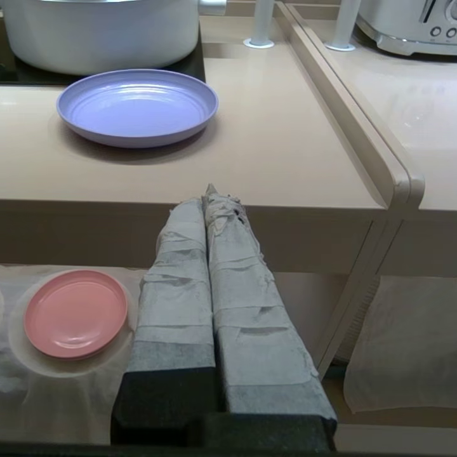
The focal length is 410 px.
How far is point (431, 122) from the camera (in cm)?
52.3
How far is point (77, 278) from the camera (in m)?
0.819
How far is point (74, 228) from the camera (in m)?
0.402
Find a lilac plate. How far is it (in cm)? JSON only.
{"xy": [131, 108], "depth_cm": 52.7}
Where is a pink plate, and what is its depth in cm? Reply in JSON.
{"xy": [77, 306], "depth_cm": 78.1}
